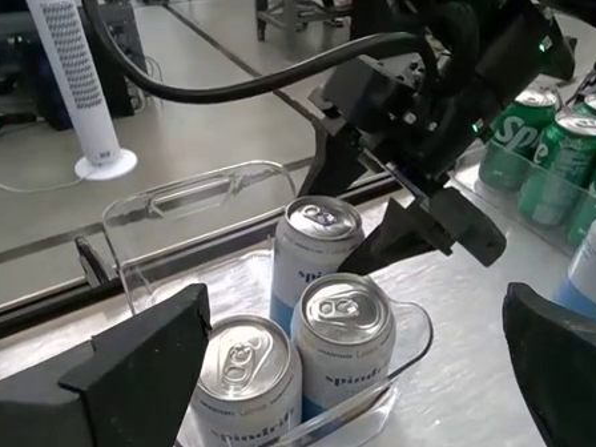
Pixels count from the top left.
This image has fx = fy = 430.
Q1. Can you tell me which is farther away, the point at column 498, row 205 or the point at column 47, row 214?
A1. The point at column 47, row 214.

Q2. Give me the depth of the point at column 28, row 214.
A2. 2.04 m.

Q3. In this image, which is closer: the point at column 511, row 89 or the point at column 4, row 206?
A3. The point at column 511, row 89.

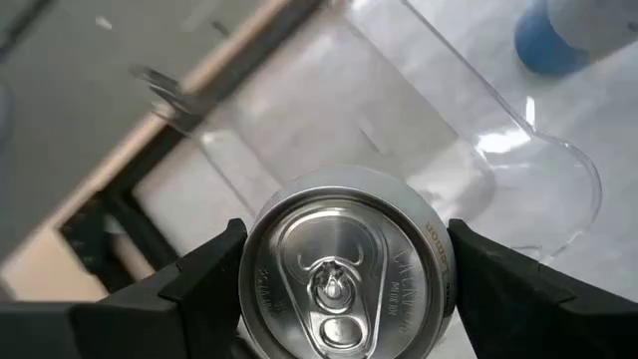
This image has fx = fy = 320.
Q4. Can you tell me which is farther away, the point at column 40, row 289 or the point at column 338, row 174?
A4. The point at column 40, row 289.

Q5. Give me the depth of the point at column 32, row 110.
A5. 0.37 m.

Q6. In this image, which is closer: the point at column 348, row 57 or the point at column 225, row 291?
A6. The point at column 225, row 291.

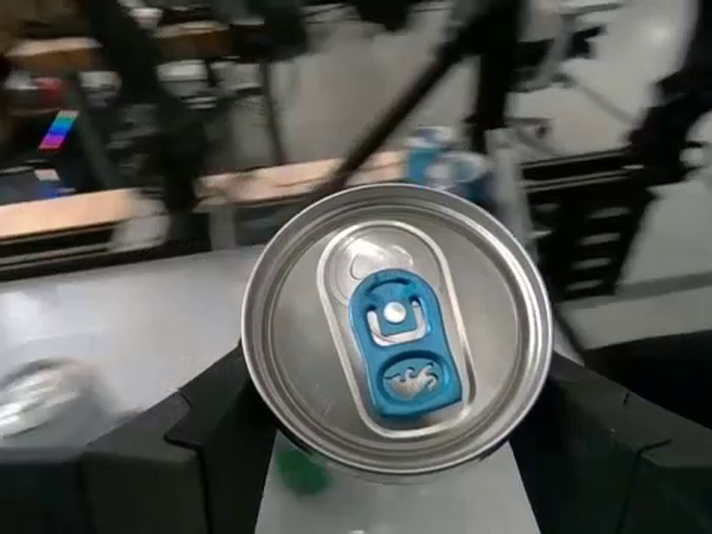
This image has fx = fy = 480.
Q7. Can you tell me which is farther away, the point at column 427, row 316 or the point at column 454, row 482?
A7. The point at column 454, row 482.

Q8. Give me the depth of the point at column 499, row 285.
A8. 0.09 m.

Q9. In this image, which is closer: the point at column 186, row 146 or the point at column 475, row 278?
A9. The point at column 475, row 278.

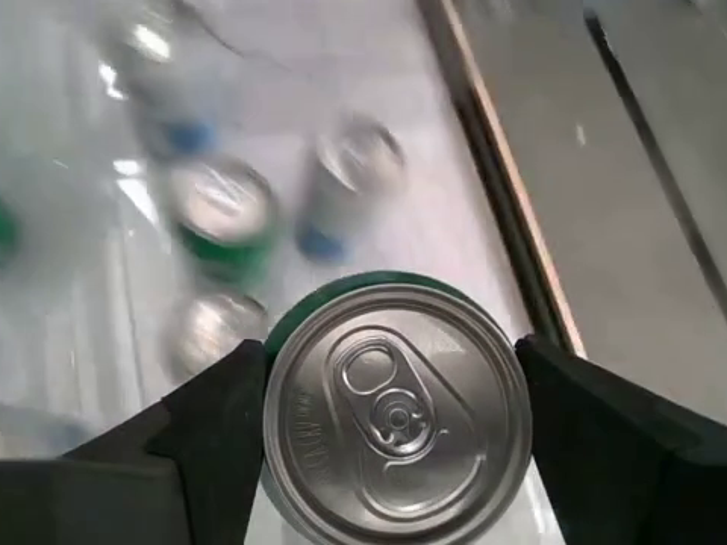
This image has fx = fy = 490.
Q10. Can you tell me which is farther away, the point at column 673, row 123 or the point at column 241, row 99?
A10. The point at column 673, row 123.

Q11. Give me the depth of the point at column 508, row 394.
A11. 0.10 m.

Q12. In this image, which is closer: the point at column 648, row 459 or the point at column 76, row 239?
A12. The point at column 648, row 459.

